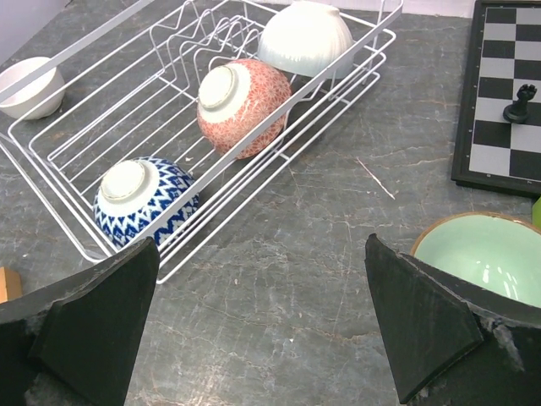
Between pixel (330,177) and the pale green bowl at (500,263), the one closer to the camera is the pale green bowl at (500,263).
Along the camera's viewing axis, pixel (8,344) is 61 millimetres out.
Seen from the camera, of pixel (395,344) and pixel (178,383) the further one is pixel (178,383).
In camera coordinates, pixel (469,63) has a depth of 450 millimetres.
